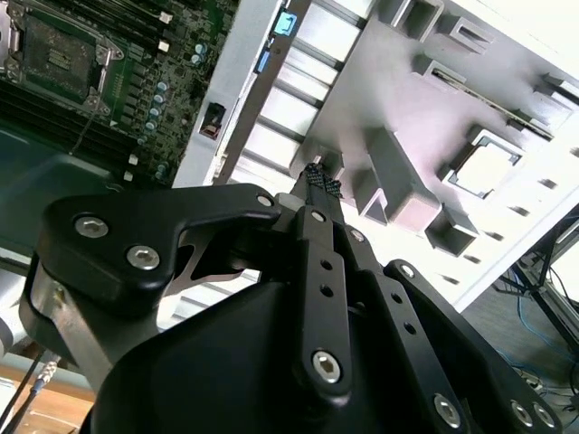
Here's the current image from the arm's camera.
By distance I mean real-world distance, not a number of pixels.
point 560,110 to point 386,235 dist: 210 mm
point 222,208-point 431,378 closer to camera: point 431,378
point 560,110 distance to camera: 339 mm
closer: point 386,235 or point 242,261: point 242,261
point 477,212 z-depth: 402 mm
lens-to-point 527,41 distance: 310 mm
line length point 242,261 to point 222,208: 20 mm
